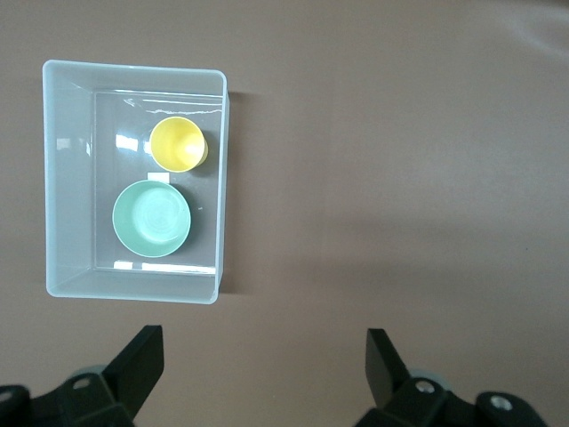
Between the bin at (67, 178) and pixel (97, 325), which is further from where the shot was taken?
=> pixel (97, 325)
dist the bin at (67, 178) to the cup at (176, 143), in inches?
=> 6.6 inches
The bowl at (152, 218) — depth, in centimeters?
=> 57.0 centimeters
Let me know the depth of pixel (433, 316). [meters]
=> 0.602 meters
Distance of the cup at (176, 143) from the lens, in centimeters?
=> 52.6 centimeters
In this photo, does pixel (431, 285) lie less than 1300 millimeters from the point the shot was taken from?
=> yes
